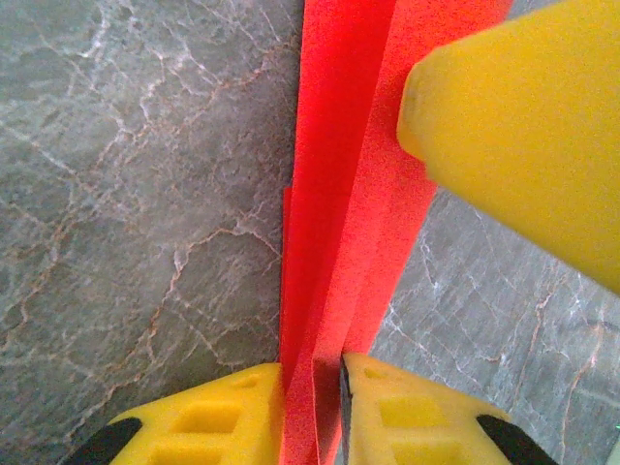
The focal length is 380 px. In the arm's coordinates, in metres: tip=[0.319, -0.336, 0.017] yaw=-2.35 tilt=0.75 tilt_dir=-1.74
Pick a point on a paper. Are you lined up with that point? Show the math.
Paper: pixel (339, 194)
Going straight down, the gripper lands at: (310, 374)
Gap right in the image: about 0.006 m
Gap up in the image: about 0.044 m
Image right, in the arm's axes = (cos(yaw), sin(yaw)) = (cos(-2.35), sin(-2.35)) = (-0.703, -0.711)
Image up, in the arm's axes = (-sin(yaw), cos(yaw)) = (0.711, -0.703)
Move = gap right * image right + gap up * image up = 0.006 * (-0.703, -0.711) + 0.044 * (0.711, -0.703) = (0.027, -0.035) m
Target = tip + move = (0.319, -0.336) + (0.027, -0.035) = (0.346, -0.371) m
Distance to move = sqrt(0.027^2 + (-0.035)^2) = 0.044 m
Lined up (within 0.02 m)? 0.044 >= 0.02, so no
